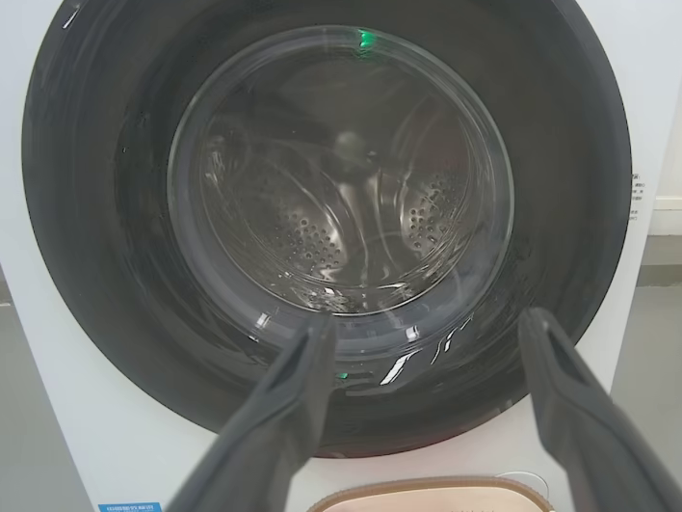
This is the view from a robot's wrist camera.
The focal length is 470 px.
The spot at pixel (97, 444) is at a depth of 52.3 centimetres.
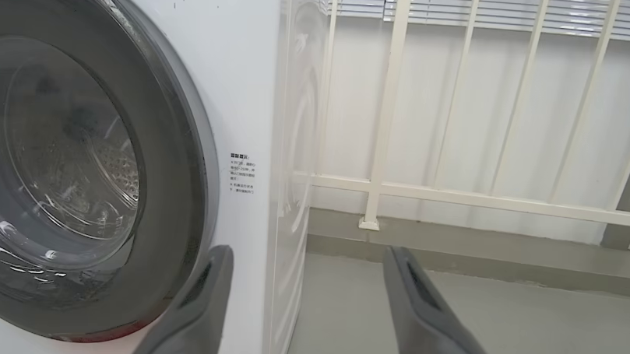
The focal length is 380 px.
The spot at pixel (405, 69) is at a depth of 125.8 centimetres.
